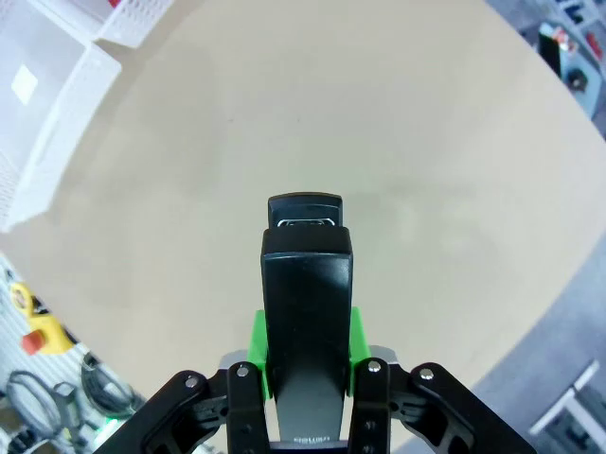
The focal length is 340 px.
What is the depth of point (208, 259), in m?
0.33
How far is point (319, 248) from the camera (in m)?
0.10
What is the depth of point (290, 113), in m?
0.29
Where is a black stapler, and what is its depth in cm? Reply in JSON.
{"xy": [306, 284], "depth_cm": 10.6}
